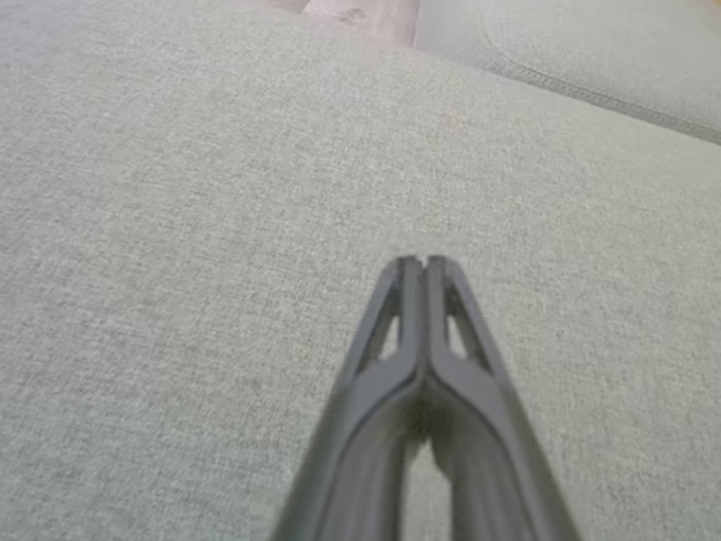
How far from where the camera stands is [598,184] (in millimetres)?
321

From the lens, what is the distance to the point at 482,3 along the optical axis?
0.72 meters

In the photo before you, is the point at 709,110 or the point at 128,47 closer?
the point at 128,47

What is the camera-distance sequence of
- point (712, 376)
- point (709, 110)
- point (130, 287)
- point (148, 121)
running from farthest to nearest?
1. point (709, 110)
2. point (148, 121)
3. point (712, 376)
4. point (130, 287)

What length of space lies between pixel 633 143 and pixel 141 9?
0.31 meters

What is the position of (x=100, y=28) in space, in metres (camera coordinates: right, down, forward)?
(-0.135, -0.127, 0.337)

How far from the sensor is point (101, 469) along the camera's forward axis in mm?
165

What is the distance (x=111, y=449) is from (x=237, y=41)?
0.26 metres

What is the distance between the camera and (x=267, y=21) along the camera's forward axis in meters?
0.41

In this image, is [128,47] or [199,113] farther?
[128,47]

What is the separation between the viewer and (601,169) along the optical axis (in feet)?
1.11

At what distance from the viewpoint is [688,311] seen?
0.26m

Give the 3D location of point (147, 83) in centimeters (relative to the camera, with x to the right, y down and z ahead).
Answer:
(-9.8, -8.7, 29.9)

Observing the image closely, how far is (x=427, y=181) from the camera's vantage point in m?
0.28

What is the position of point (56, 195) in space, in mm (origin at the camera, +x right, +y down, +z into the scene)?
(-104, -26, 228)

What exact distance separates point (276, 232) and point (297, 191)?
1.08 inches

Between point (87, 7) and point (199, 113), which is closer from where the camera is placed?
point (199, 113)

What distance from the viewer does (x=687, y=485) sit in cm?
19.6

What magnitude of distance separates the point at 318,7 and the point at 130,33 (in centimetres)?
129.6

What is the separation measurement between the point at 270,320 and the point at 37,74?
0.17 m

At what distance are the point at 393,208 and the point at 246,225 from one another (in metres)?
0.06

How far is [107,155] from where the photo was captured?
0.25 meters

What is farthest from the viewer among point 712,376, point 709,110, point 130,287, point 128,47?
point 709,110
